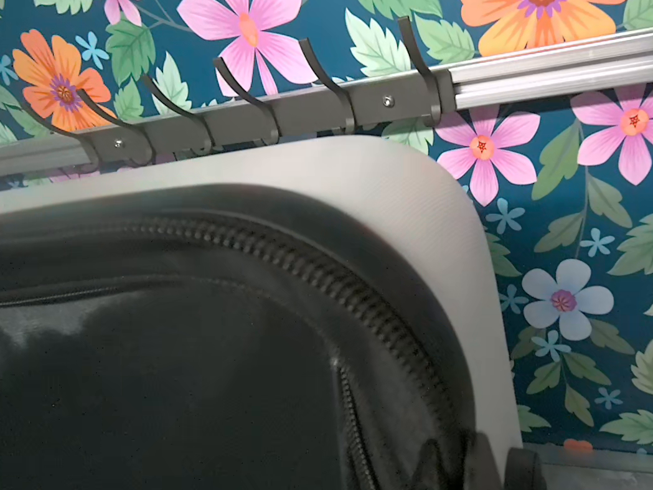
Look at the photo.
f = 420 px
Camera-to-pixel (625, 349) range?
~36.2 cm.
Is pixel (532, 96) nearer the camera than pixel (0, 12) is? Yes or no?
Yes.
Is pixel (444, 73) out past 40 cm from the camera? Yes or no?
No.
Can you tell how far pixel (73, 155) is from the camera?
~55.1 cm.
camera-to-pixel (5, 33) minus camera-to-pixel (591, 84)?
~30.3 cm.
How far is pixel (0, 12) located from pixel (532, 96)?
~55.7 cm.
